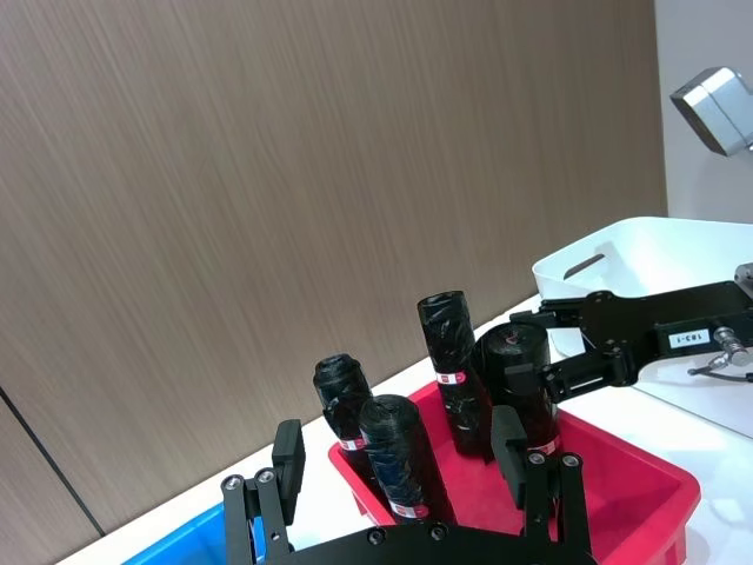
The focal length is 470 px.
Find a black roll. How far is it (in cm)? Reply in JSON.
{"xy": [398, 447], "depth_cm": 29.2}
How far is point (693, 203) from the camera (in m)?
0.805
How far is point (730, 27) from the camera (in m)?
0.666
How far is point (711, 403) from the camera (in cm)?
40.6
